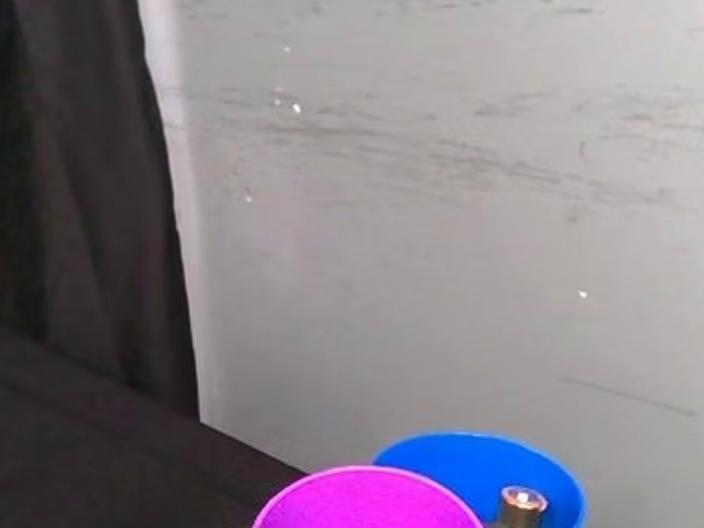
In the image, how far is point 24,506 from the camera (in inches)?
18.64

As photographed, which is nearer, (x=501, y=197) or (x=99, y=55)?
(x=501, y=197)

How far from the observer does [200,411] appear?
1.096m

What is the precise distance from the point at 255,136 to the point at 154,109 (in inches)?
5.00

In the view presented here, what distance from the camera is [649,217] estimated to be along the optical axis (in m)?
0.596

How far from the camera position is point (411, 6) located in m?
0.659

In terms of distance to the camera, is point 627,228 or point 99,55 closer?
point 627,228

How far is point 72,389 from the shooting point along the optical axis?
612 mm

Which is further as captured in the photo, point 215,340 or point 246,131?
point 215,340

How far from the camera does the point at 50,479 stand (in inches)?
19.69

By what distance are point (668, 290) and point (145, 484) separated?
44.1 centimetres

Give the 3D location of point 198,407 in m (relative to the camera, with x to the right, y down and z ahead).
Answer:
(-0.222, 0.209, 1.025)

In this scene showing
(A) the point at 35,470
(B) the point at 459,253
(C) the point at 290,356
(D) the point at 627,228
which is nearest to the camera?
(A) the point at 35,470

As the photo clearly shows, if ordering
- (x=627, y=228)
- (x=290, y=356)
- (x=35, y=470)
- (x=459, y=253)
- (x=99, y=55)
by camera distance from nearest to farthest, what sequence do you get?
(x=35, y=470) < (x=627, y=228) < (x=459, y=253) < (x=99, y=55) < (x=290, y=356)

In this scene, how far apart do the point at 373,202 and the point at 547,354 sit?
0.758 feet

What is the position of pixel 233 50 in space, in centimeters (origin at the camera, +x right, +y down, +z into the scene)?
(-12.9, -23.1, 79.9)

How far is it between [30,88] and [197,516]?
20.84 inches

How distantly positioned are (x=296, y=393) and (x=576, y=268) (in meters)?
0.431

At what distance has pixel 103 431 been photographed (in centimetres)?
55.4

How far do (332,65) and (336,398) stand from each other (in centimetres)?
40.0

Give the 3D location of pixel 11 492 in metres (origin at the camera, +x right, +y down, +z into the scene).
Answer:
(-0.242, 0.162, 0.488)

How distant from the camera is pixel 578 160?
61.5cm

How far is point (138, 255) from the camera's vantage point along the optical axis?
34.60 inches
